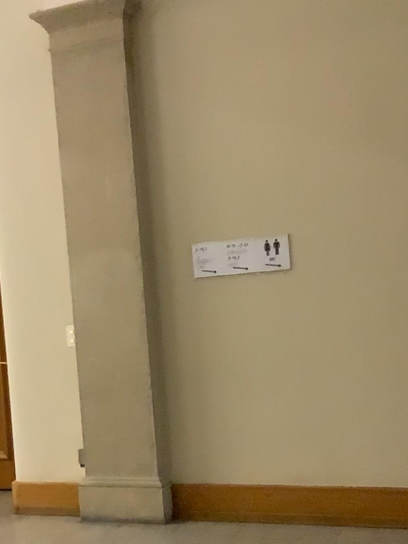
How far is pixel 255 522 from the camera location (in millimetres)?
4805

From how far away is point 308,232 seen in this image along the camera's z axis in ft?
15.8

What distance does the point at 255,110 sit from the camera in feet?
16.2

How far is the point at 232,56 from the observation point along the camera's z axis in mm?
4991

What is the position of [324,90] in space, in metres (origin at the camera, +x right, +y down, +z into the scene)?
(0.70, -1.05, 4.77)

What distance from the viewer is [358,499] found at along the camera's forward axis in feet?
15.3

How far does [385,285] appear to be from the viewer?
4.65 metres

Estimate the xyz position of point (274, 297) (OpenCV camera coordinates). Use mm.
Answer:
(427, 153, 4902)

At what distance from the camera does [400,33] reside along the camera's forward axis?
4.61m

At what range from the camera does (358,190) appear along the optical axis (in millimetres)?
4706

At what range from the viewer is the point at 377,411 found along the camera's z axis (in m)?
4.66
